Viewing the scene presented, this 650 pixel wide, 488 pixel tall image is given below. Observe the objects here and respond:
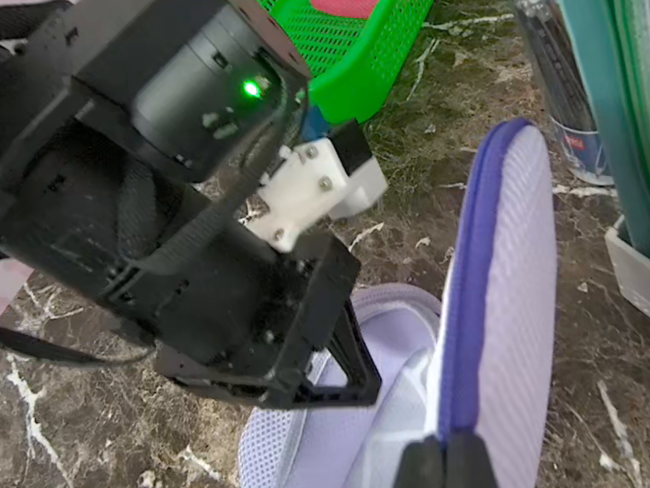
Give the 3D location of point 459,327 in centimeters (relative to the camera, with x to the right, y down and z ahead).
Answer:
(2.3, 1.2, 9.5)

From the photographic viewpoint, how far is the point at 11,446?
604 millimetres

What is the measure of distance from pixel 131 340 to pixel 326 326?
77 mm

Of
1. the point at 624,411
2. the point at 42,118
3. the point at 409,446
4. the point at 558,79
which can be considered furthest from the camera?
the point at 624,411

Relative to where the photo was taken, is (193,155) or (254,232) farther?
(254,232)

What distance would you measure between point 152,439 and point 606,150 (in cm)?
42.9

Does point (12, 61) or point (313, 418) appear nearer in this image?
point (12, 61)

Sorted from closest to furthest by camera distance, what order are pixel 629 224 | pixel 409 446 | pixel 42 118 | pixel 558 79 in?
pixel 409 446 < pixel 42 118 < pixel 629 224 < pixel 558 79

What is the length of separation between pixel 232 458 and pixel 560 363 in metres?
0.252

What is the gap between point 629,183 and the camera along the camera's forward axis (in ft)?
0.779

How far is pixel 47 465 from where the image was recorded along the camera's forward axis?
571mm

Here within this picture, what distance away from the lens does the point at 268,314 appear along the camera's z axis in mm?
265

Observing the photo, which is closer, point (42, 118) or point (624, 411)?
point (42, 118)

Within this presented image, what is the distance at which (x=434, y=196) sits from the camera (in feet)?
1.532

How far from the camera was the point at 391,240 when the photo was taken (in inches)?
18.58

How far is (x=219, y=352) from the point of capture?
26.5 cm

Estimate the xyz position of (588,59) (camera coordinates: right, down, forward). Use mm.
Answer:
(90, -59, 178)

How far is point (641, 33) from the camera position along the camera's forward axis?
0.158m

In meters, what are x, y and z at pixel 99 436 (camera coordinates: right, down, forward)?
(-0.180, 0.143, 0.554)

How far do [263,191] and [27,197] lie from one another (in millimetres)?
109

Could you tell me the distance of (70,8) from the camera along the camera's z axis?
20.9 centimetres

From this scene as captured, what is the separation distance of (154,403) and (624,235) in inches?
15.87

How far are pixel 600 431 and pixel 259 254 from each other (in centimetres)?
23.4
